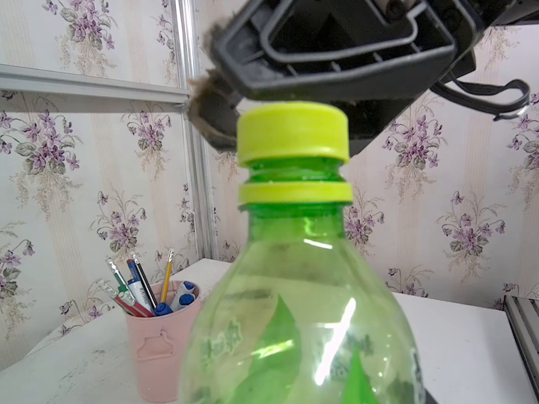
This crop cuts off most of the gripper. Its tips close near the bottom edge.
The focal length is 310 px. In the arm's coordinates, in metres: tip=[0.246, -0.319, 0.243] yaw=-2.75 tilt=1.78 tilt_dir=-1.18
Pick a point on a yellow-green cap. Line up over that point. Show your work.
Yellow-green cap: pixel (292, 131)
Spot straight below the gripper: (311, 399)
Offset right in the image ≈ -0.004 m
Offset up in the image ≈ -0.005 m (measured in the arm's xy plane; from this camera angle, the point appears above the landing spot)
Image right, in the arm's axes = (cos(yaw), sin(yaw)) = (cos(-2.75), sin(-2.75)) = (-0.924, -0.382)
Image up, in the arm's axes = (-sin(yaw), cos(yaw)) = (0.382, -0.924)
Move = offset right × image right + offset up × image up = -0.004 × (-0.924, -0.382) + (-0.005) × (0.382, -0.924) = (0.002, 0.006) m
New position = tip + move = (0.246, -0.319) + (0.002, 0.006) = (0.248, -0.313) m
Distance to move = √(0.002² + 0.006²) = 0.006 m
Lined up to begin with (within 0.02 m)? 0.006 < 0.02, so yes
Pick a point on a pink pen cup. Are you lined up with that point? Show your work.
Pink pen cup: pixel (156, 348)
Spot straight below the gripper: (311, 399)
Offset right in the image ≈ -0.187 m
Offset up in the image ≈ 0.243 m
Image right, in the arm's axes = (cos(yaw), sin(yaw)) = (cos(-2.75), sin(-2.75)) = (-0.924, -0.382)
Image up, in the arm's axes = (-sin(yaw), cos(yaw)) = (0.382, -0.924)
Move = offset right × image right + offset up × image up = -0.187 × (-0.924, -0.382) + 0.243 × (0.382, -0.924) = (0.266, -0.153) m
New position = tip + move = (0.246, -0.319) + (0.266, -0.153) = (0.512, -0.472) m
Distance to move = √(0.266² + (-0.153)²) = 0.307 m
Lined up (within 0.02 m)? 0.307 ≥ 0.02, so no
